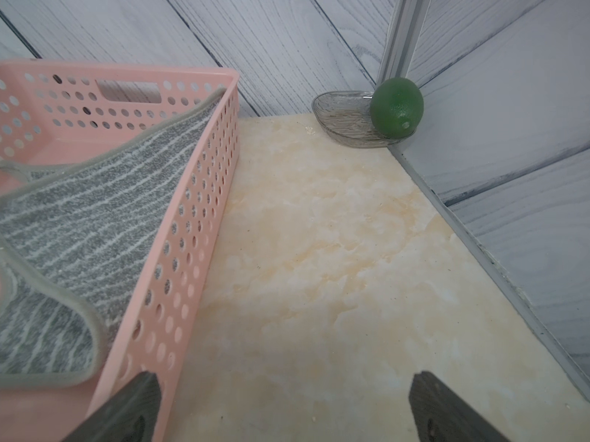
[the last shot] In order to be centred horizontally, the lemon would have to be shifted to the left.
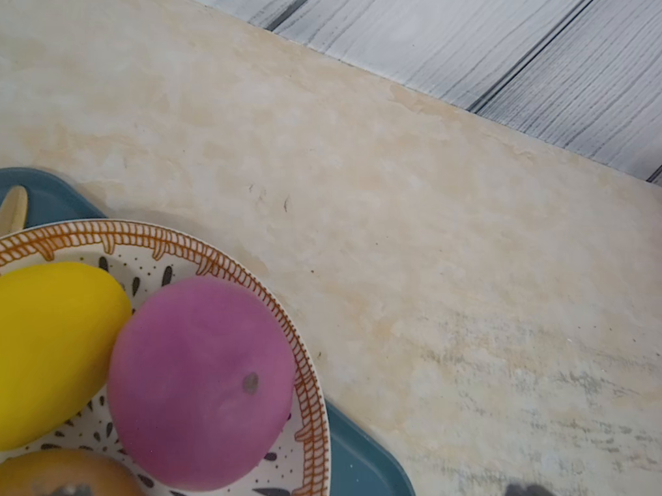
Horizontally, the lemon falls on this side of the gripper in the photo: left
